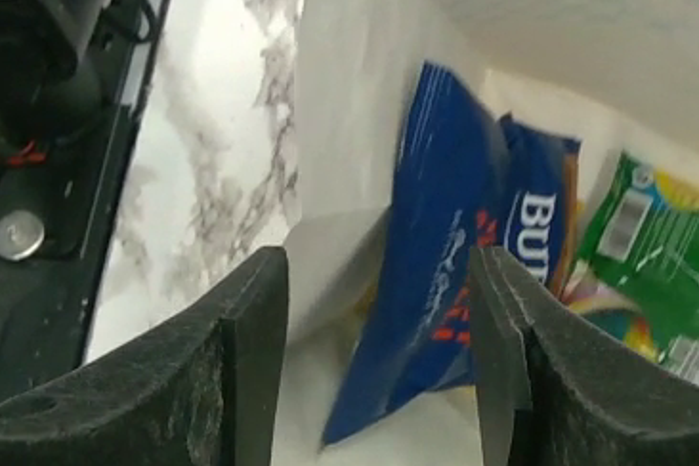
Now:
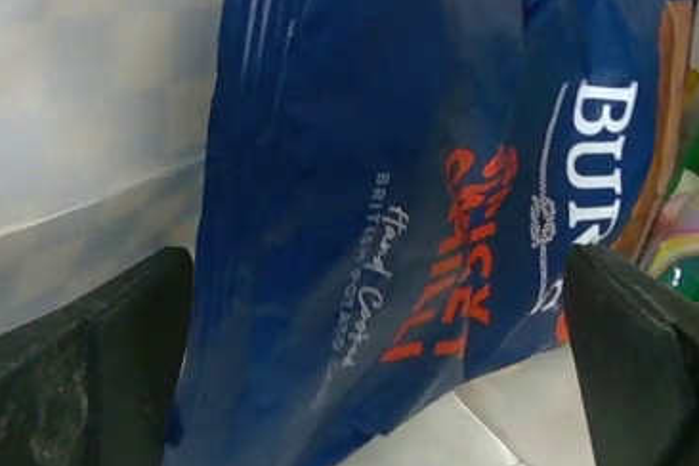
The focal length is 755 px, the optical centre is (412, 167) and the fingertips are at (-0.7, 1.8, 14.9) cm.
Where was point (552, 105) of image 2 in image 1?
[512, 203]
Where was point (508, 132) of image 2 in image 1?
[497, 210]
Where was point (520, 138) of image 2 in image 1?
[500, 217]
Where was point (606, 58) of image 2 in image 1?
[538, 180]
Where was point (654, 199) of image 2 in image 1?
[562, 275]
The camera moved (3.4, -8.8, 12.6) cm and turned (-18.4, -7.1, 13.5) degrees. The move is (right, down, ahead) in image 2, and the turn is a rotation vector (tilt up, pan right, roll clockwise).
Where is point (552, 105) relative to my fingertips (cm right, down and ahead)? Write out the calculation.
Match in image 1: (512, 203)
Lens distortion: small
Corrected for the turn = (512, 203) rotated by (18.4, 7.1, -13.5) degrees = (592, -83)
Disparity in y = -83 - 105 = -188 px
Pixels from centre = -83 - 167 = -250 px
Depth = (focal length · move down - pixels from centre · move ahead) / disparity = (755 · (-8.8) - (-250) · 12.6) / (-188) = (-6644 - (-3150)) / (-188) = -3494 / (-188) = 18.6 cm
Right of the camera = (x - centre x) · depth / focal length = (552 - 412) · 18.6 / 755 = 3.4 cm
Down from the camera = (y - centre y) · depth / focal length = (105 - 167) · 18.6 / 755 = -1.5 cm
From the fingertips = (right, down, depth) - fingertips = (3.4, -1.5, 18.6) - (-0.7, 1.8, 14.9) = (4.1, -3.3, 3.7) cm
If I closed now, would that point be between the fingertips? no
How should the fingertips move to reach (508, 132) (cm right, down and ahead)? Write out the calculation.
Match in image 1: (497, 210)
Lens distortion: small
Corrected for the turn = (497, 210) rotated by (18.4, 7.1, -13.5) degrees = (577, -72)
Disparity in y = -72 - 132 = -204 px
Pixels from centre = -72 - 167 = -239 px
Depth = (focal length · move down - pixels from centre · move ahead) / disparity = (755 · (-8.8) - (-239) · 12.6) / (-204) = (-6644 - (-3011.4)) / (-204) = -3632.6 / (-204) = 17.8 cm
Right of the camera = (x - centre x) · depth / focal length = (508 - 412) · 17.8 / 755 = 2.3 cm
Down from the camera = (y - centre y) · depth / focal length = (132 - 167) · 17.8 / 755 = -0.8 cm
From the fingertips = (right, down, depth) - fingertips = (2.3, -0.8, 17.8) - (-0.7, 1.8, 14.9) = (3.0, -2.6, 2.9) cm
If I closed now, would that point be between the fingertips? no
